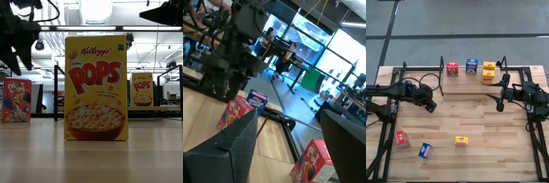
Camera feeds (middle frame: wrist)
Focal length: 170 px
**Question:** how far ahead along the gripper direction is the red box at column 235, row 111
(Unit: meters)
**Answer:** 0.328 m

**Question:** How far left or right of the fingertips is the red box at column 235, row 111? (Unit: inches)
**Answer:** left 5.3 in

